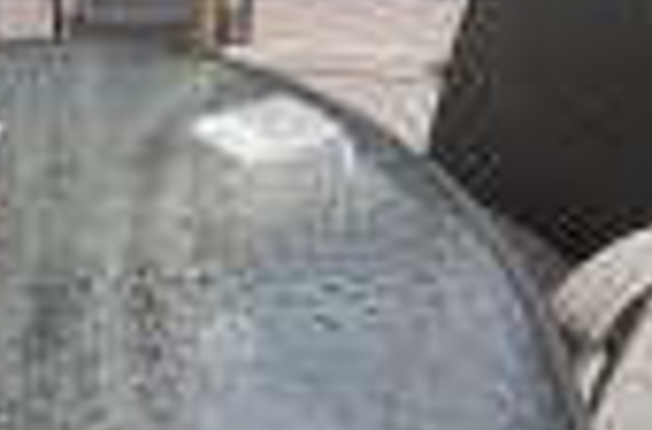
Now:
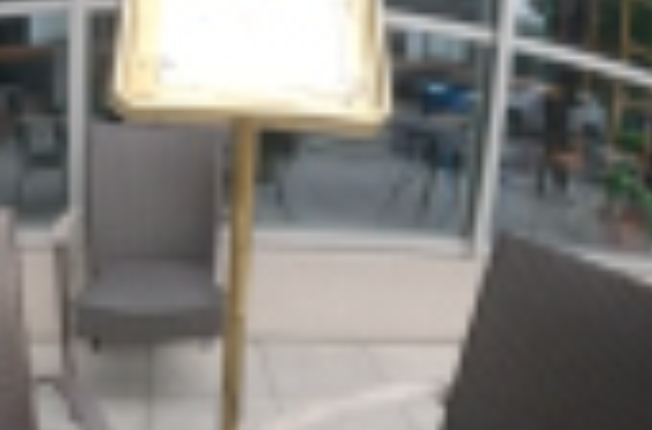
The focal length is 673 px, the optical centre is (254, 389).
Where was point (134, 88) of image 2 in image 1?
out of view
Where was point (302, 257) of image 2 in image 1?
out of view
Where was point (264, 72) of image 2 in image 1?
out of view
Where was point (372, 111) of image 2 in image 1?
out of view
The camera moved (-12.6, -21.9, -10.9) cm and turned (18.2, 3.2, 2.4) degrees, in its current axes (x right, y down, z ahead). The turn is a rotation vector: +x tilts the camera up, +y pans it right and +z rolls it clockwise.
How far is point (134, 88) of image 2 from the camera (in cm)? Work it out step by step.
Match in image 1: out of view, so can't triangulate
Depth by eye ~ 92.4 cm
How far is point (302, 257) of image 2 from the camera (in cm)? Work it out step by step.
Match in image 1: out of view, so can't triangulate
Depth by eye ~ 281.3 cm
